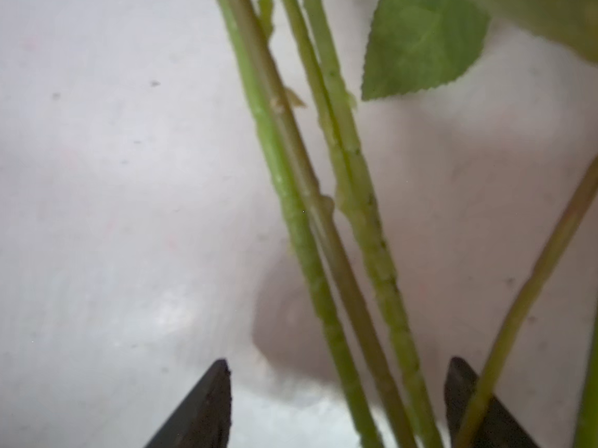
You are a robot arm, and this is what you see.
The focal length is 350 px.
the stem near (495, 367) horizontal offset from tool tip (inches) ... right: 1.8
the stem near (495, 367) approach depth from the gripper tips (inches) ... 0.3
